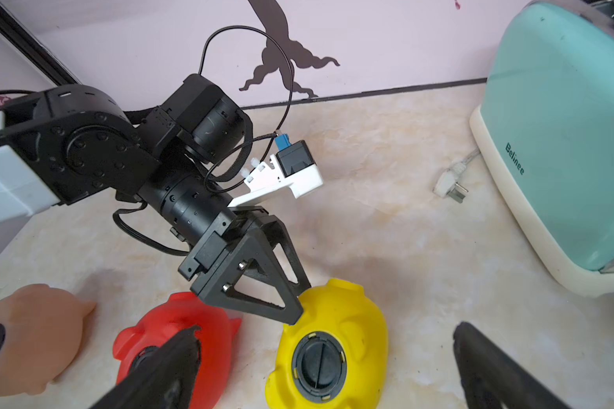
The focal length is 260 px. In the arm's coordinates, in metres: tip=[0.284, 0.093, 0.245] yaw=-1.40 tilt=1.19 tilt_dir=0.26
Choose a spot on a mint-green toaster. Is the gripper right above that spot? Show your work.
Mint-green toaster: pixel (589, 121)
Going straight down, the gripper lands at: (371, 394)
Error right in the image ≈ 0.206 m
Error up in the image ≈ 0.160 m
Image right, in the arm's axes = (cos(yaw), sin(yaw)) = (cos(-1.40), sin(-1.40)) = (0.170, -0.985)
Image up, in the arm's axes = (-sin(yaw), cos(yaw)) = (0.985, 0.170)
Move = error right × image right + error up × image up = 0.206 × (0.170, -0.985) + 0.160 × (0.985, 0.170) = (0.193, -0.176) m
New position = tip + move = (0.284, 0.093) + (0.193, -0.176) = (0.477, -0.083) m
Distance to move = √(0.193² + (-0.176)²) = 0.261 m
Lined up (within 0.02 m)? 0.261 ≥ 0.02, so no
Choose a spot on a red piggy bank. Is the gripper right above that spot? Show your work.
Red piggy bank: pixel (182, 312)
Going straight down, the gripper lands at: (371, 394)
Error right in the image ≈ -0.187 m
Error up in the image ≈ 0.068 m
Image right, in the arm's axes = (cos(yaw), sin(yaw)) = (cos(-1.40), sin(-1.40)) = (0.170, -0.985)
Image up, in the arm's axes = (-sin(yaw), cos(yaw)) = (0.985, 0.170)
Move = error right × image right + error up × image up = -0.187 × (0.170, -0.985) + 0.068 × (0.985, 0.170) = (0.035, 0.196) m
New position = tip + move = (0.284, 0.093) + (0.035, 0.196) = (0.319, 0.289) m
Distance to move = √(0.035² + 0.196²) = 0.199 m
Lined up (within 0.02 m)? 0.199 ≥ 0.02, so no
